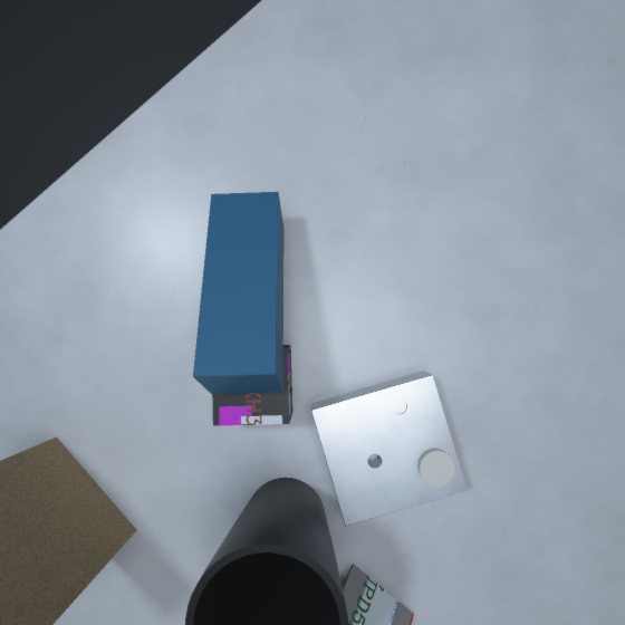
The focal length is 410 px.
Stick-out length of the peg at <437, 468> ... 0.7 cm
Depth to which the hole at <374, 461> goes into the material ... 2.1 cm
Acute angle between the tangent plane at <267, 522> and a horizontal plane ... 85 degrees
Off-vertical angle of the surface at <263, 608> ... 5 degrees
